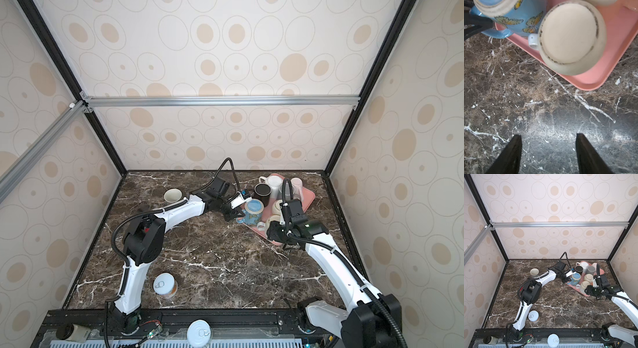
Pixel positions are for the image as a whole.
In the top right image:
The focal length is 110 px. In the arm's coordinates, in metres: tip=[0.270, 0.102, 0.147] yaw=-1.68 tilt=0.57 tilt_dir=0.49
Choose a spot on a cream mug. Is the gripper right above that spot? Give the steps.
Cream mug: at (571, 34)
Where the gripper would land: (571, 102)
Offset right in the picture ≈ 0.014 m
Offset up in the picture ≈ 0.092 m
Picture right, in the arm's axes = (cos(yaw), sin(yaw)) = (cos(-1.68), sin(-1.68)) = (-0.109, -0.994)
Picture up, in the arm's axes = (-sin(yaw), cos(yaw)) = (0.994, -0.109)
Move = offset right × picture right + offset up × picture up = 0.014 × (-0.109, -0.994) + 0.092 × (0.994, -0.109) = (0.090, -0.024) m
New position = tip + move = (0.270, 0.102) + (0.090, -0.024) = (0.360, 0.078) m
Distance to move = √(0.090² + (-0.024)²) = 0.093 m
Lined up (within 0.02 m)? 0.093 ≥ 0.02, so no
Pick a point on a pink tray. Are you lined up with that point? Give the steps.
Pink tray: at (619, 33)
Where the gripper would land: (571, 102)
Offset right in the picture ≈ 0.084 m
Offset up in the picture ≈ 0.118 m
Picture right, in the arm's axes = (cos(yaw), sin(yaw)) = (cos(-1.68), sin(-1.68)) = (-0.109, -0.994)
Picture up, in the arm's axes = (-sin(yaw), cos(yaw)) = (0.994, -0.109)
Move = offset right × picture right + offset up × picture up = 0.084 × (-0.109, -0.994) + 0.118 × (0.994, -0.109) = (0.108, -0.096) m
New position = tip + move = (0.270, 0.102) + (0.108, -0.096) = (0.378, 0.006) m
Distance to move = √(0.108² + (-0.096)²) = 0.144 m
Lined up (within 0.02 m)? 0.144 ≥ 0.02, so no
